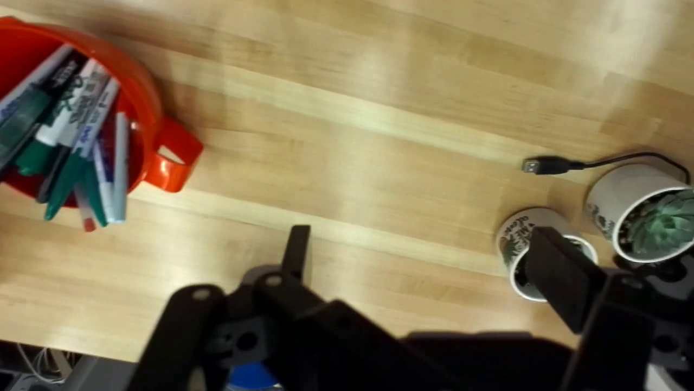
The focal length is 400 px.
**Question:** Depth reading at the orange cup located at (141, 82)?
**Answer:** 29.4 centimeters

**Question:** Looking at this photo, would you say the point at (476, 48) is nearer to the camera than the point at (127, 75)?
**Answer:** No

**Question:** In this picture, how far from the camera is the point at (373, 32)?
**Answer:** 32.7 centimeters

**Question:** Compare the point at (439, 112) with the point at (349, 298): which one is closer to the camera?
**Answer:** The point at (439, 112)

